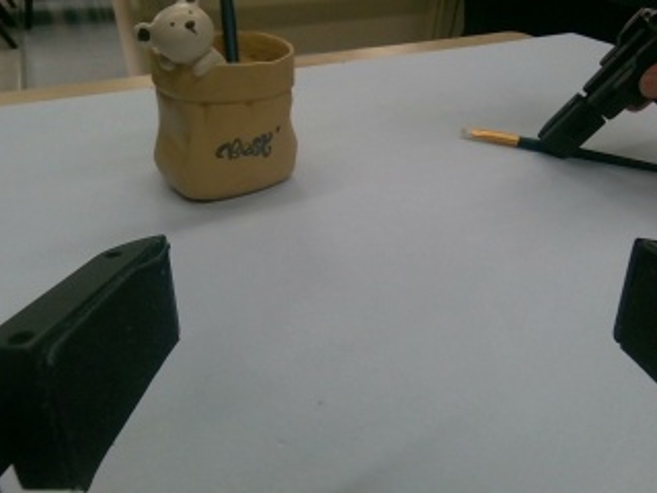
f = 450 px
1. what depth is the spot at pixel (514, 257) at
23.4 cm
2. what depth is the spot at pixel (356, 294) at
21.0 cm
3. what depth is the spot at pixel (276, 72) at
23.6 cm
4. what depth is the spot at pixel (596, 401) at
16.8 cm
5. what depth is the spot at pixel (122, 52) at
269.6 cm
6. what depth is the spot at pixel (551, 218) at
26.4 cm
